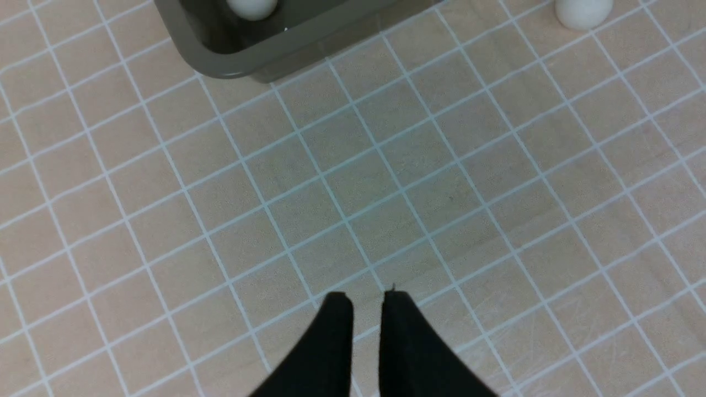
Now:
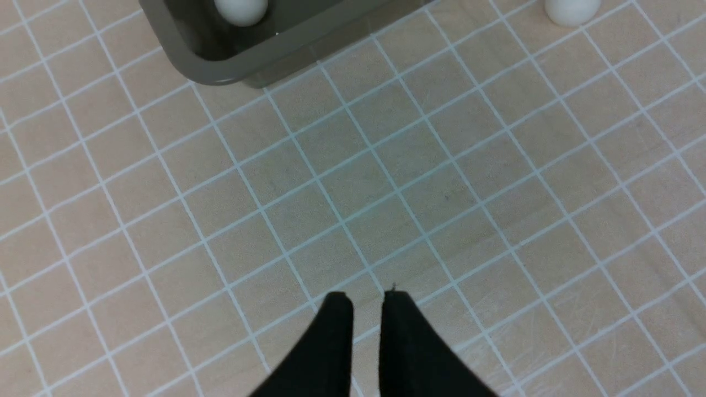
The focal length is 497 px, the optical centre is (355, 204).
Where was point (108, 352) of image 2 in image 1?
[107, 343]
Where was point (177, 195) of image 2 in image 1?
[181, 188]
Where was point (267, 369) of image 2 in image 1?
[267, 367]
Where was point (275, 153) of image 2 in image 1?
[280, 149]
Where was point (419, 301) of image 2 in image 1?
[420, 301]
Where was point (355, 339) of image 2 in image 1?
[355, 338]
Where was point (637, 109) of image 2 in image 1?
[645, 115]
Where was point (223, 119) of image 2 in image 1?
[229, 113]
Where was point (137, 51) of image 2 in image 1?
[144, 42]
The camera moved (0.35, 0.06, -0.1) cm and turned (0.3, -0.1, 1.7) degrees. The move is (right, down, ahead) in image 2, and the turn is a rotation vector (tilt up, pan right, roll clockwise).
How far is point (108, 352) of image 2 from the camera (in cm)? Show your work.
Same point in image 1: (107, 343)
Lens distortion: small
Without the rotation = (107, 343) rotated by (-0.3, 0.1, -1.7) degrees = (112, 353)
Disparity in x = 112 - 108 = 4 px, too small to triangulate
Depth ≈ 35.5 cm
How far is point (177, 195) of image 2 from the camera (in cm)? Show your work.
Same point in image 1: (181, 188)
Lens distortion: small
Without the rotation = (181, 188) rotated by (-0.3, 0.1, -1.7) degrees = (182, 196)
Disparity in x = 182 - 177 = 5 px, too small to triangulate
Depth ≈ 37.8 cm
